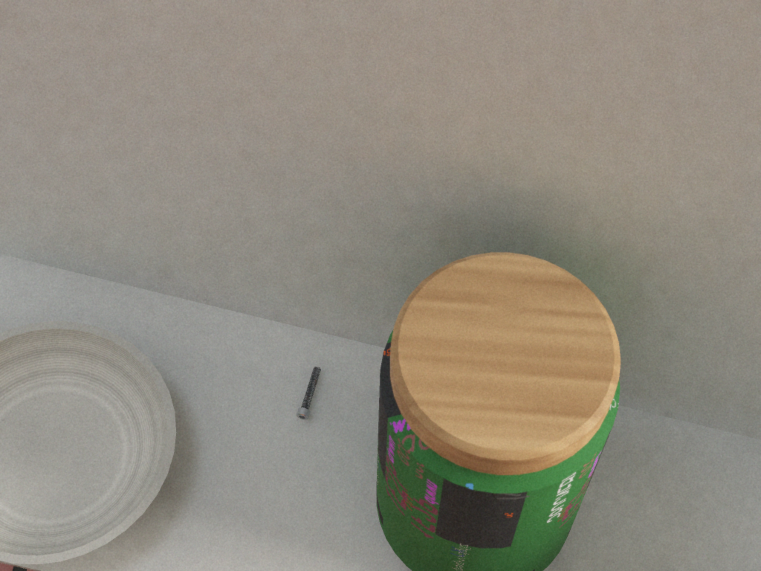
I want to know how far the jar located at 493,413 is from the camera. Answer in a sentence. From the viewpoint of this photo, the jar located at 493,413 is 38.2 cm away.
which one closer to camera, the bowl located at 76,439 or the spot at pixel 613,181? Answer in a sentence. The nearer to the camera, of the bowl located at 76,439 and the spot at pixel 613,181, is the spot at pixel 613,181.
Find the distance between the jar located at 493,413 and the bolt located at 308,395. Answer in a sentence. In the real scene, the jar located at 493,413 and the bolt located at 308,395 are separated by 14.6 cm, point to point.
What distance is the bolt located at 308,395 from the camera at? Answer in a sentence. The range from the camera to the bolt located at 308,395 is 51.6 cm.
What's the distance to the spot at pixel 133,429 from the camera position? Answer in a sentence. The spot at pixel 133,429 is at a depth of 50.7 cm.
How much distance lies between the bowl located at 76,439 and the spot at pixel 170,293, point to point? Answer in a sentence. In the real scene, the bowl located at 76,439 and the spot at pixel 170,293 are separated by 6.6 cm, point to point.
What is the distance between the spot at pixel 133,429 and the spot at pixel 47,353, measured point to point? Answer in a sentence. Between the spot at pixel 133,429 and the spot at pixel 47,353, the distance is 4.2 cm.
